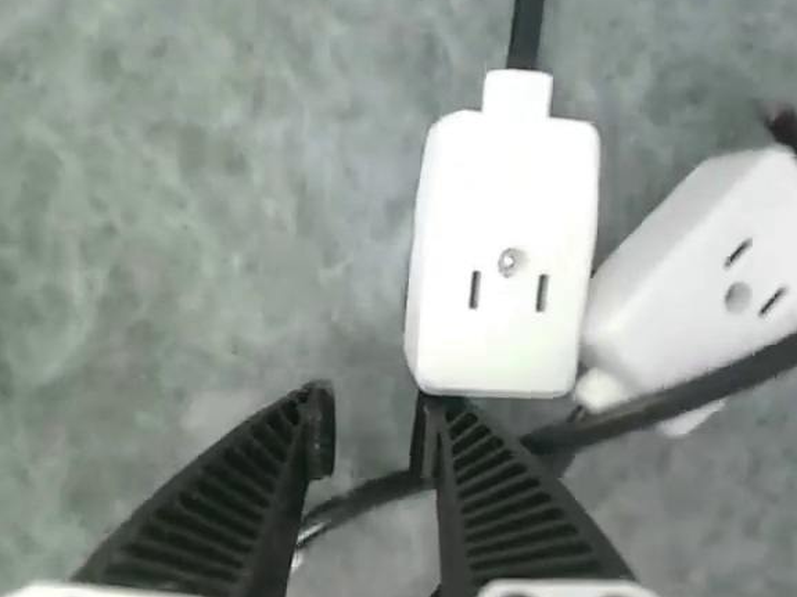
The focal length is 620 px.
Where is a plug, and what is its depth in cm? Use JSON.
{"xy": [506, 200], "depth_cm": 11.3}
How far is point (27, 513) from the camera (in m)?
0.128
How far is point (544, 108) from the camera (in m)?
0.115
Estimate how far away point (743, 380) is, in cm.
11.2
